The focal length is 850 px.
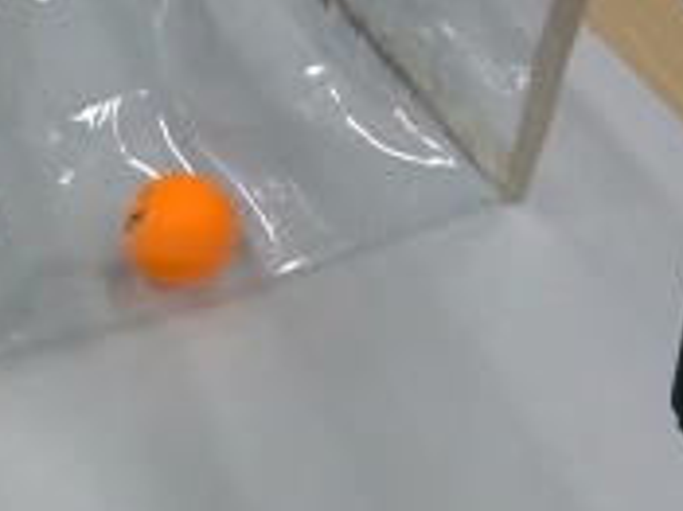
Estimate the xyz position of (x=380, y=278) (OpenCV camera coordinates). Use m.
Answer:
(0.013, 0.008, 0.324)

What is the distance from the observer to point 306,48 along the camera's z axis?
0.39 metres

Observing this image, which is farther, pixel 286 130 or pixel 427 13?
pixel 427 13

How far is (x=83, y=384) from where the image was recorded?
0.28 metres

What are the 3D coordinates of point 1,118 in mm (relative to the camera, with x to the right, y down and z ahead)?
(-140, -56, 331)

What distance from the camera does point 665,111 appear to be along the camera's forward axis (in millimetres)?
412

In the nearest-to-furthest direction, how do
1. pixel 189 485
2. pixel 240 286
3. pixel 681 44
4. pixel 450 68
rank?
pixel 189 485 → pixel 240 286 → pixel 450 68 → pixel 681 44

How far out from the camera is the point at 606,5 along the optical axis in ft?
1.58

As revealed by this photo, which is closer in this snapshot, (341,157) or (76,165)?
(76,165)

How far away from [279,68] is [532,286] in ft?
0.48

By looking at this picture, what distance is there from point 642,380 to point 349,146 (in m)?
0.14

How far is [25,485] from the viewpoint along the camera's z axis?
9.94 inches

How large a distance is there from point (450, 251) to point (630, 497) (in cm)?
10.5

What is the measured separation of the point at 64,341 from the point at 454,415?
135 millimetres

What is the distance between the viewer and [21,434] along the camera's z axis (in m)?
0.26

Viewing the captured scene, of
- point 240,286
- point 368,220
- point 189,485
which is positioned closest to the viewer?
point 189,485

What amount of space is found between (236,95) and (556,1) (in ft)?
0.50

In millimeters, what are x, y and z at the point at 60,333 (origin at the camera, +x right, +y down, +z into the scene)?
(-97, 27, 284)

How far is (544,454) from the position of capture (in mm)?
296

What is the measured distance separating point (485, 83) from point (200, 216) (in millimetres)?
177

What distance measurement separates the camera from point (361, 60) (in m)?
0.40

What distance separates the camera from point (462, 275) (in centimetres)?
33.4

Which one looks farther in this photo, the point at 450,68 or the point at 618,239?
the point at 450,68
